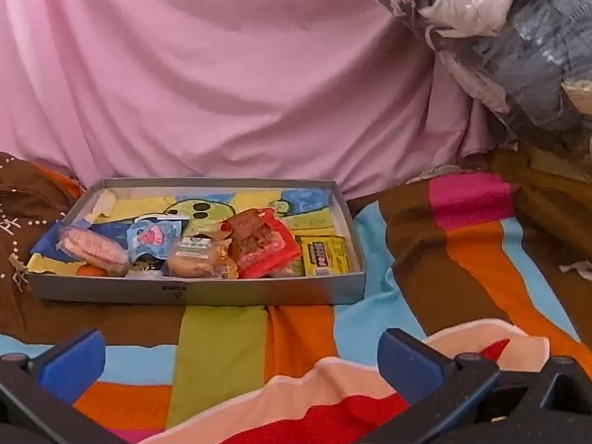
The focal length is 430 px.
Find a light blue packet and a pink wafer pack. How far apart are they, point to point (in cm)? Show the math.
Light blue packet: pixel (152, 235), depth: about 48.1 cm
Pink wafer pack: pixel (94, 245), depth: about 41.7 cm
Gap in the image plane: about 4.8 cm
Depth gap = 48.1 - 41.7 = 6.4 cm
Distance = sqrt(gap in the image plane^2 + depth gap^2) = sqrt(4.8^2 + 6.4^2) = 8.0 cm
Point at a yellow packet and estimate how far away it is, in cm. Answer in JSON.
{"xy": [324, 255], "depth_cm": 45.5}
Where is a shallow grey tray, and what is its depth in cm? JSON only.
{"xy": [203, 291], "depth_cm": 39.7}
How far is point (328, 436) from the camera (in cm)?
27.4
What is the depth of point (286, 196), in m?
0.60
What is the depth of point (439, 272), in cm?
37.1
